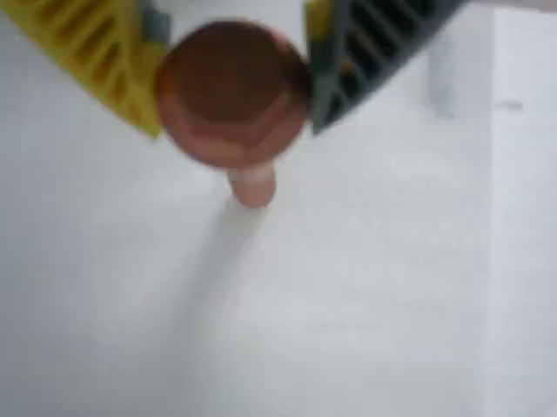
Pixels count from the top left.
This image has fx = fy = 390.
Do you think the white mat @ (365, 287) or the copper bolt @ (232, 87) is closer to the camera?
The copper bolt
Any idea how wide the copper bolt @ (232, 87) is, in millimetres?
32 millimetres
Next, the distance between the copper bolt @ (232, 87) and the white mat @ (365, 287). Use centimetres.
14.8 centimetres
